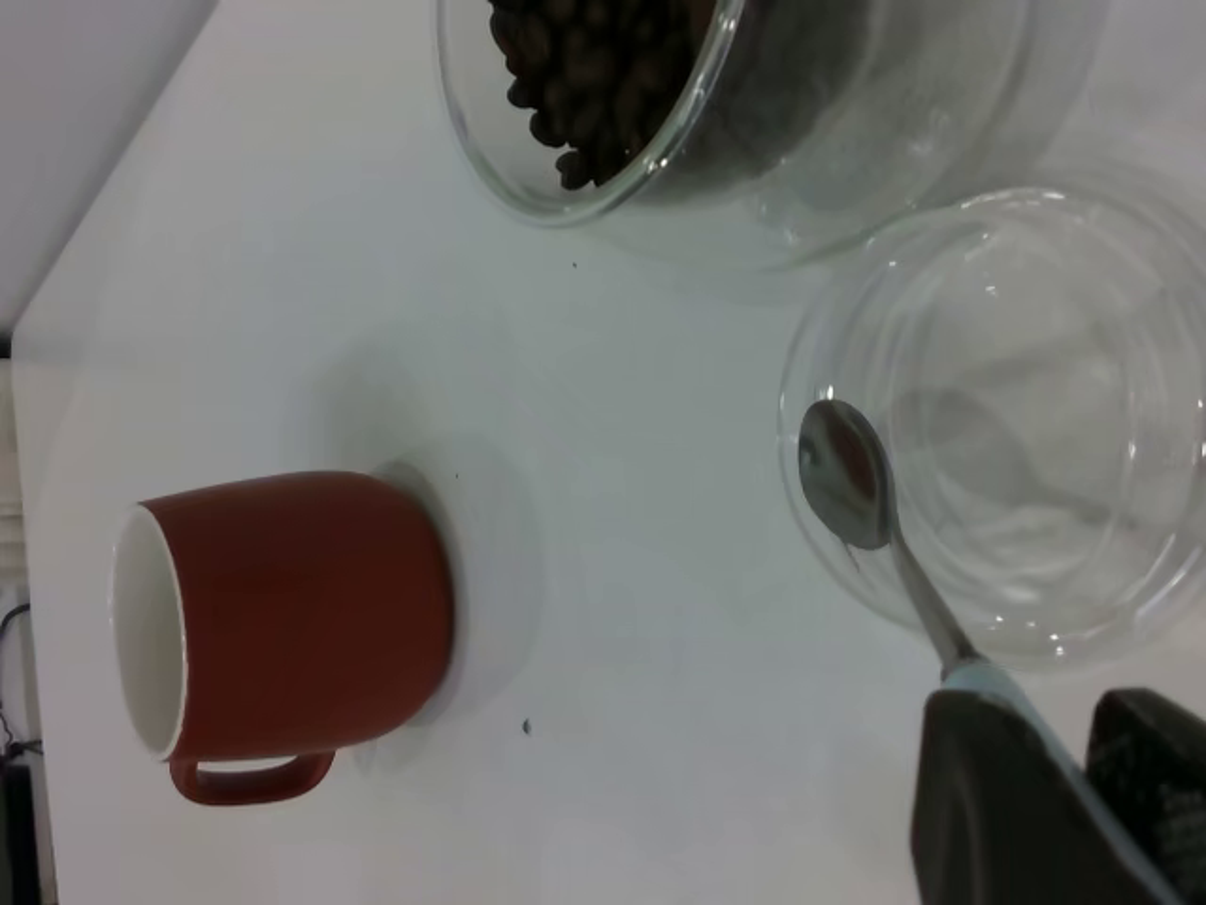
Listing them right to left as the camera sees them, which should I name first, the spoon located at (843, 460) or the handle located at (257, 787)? the spoon
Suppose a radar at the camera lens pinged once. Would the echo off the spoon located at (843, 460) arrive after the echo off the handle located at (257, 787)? no
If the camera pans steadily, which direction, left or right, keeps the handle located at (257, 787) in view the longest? left
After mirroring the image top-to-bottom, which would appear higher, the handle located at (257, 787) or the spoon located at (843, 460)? the handle
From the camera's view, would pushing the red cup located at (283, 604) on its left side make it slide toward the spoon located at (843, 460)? yes
